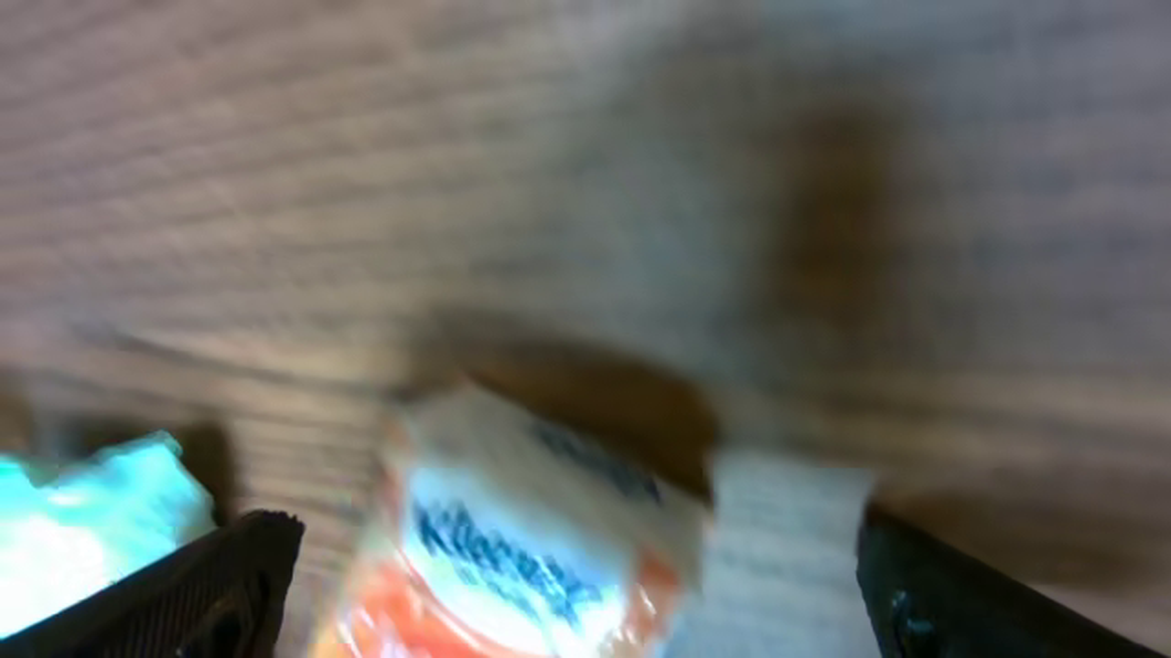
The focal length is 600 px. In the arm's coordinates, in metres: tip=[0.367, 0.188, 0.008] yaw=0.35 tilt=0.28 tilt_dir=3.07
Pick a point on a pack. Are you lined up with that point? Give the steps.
Pack: pixel (533, 551)
Going straight down, the gripper lands at: (579, 544)
Offset right in the image ≈ -0.003 m
Offset up in the image ≈ 0.005 m
Image right, in the arm's axes = (cos(yaw), sin(yaw)) = (cos(0.35), sin(0.35)) = (0.939, 0.343)
Image up, in the arm's axes = (-sin(yaw), cos(yaw)) = (-0.343, 0.939)
Move = offset right · image right + offset up · image up = -0.003 · (0.939, 0.343) + 0.005 · (-0.343, 0.939) = (-0.005, 0.004) m
Target = tip + move = (0.367, 0.188) + (-0.005, 0.004) = (0.362, 0.192) m
Length of the move = √((-0.005)² + 0.004²) = 0.006 m
Lined up (within 0.02 m)? 0.006 < 0.02, so yes
